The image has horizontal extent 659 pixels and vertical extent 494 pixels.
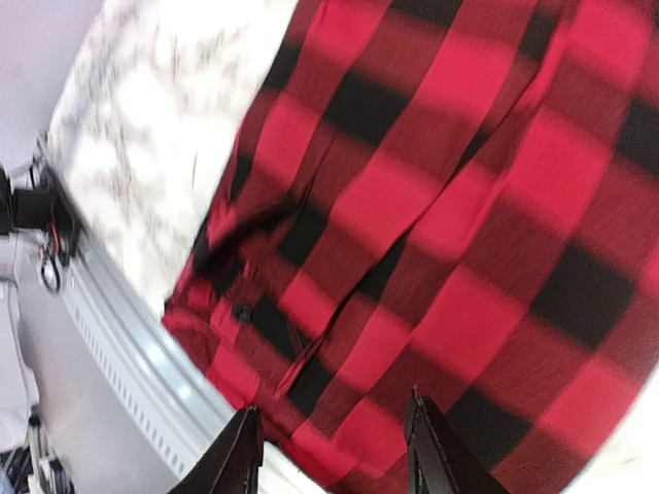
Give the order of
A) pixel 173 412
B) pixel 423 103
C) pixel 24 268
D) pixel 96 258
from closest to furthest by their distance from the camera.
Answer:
pixel 423 103 → pixel 173 412 → pixel 96 258 → pixel 24 268

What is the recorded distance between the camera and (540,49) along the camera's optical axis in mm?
132

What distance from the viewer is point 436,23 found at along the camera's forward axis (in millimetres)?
154

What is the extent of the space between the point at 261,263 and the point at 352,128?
89 mm

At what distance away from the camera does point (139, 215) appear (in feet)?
0.916

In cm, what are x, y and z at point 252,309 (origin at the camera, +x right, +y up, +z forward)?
(-3.8, -3.6, 19.5)

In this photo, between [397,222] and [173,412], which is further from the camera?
[173,412]

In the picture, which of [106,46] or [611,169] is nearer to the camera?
[611,169]

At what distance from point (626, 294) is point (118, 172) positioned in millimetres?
391

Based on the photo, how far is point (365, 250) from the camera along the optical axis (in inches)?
6.62

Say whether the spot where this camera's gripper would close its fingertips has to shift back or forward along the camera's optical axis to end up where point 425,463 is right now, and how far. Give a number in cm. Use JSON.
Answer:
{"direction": "back", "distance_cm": 2.1}

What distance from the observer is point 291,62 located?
0.190 meters

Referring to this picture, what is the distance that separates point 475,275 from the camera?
14.8 cm

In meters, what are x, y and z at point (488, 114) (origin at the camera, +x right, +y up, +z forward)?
(0.078, 0.060, 0.146)

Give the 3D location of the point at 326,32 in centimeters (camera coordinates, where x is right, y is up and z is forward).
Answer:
(0.3, 12.0, 17.7)

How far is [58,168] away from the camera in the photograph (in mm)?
403

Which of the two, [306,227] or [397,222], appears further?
[306,227]

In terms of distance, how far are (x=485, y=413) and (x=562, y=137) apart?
0.432ft

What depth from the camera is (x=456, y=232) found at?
15.2cm

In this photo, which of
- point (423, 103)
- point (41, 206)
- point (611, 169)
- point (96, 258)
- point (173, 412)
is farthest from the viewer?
point (41, 206)

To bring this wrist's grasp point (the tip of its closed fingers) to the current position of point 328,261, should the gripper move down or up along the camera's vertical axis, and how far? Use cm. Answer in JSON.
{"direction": "up", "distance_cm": 4.3}

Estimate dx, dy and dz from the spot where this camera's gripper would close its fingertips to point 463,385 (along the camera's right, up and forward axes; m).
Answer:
(0.065, -0.014, 0.054)

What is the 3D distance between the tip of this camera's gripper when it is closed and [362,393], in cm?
8.3

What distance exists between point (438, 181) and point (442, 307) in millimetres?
57

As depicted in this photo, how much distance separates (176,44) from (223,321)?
25.0 cm

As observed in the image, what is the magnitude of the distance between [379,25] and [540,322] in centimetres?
17.0

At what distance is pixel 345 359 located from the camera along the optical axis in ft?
0.577
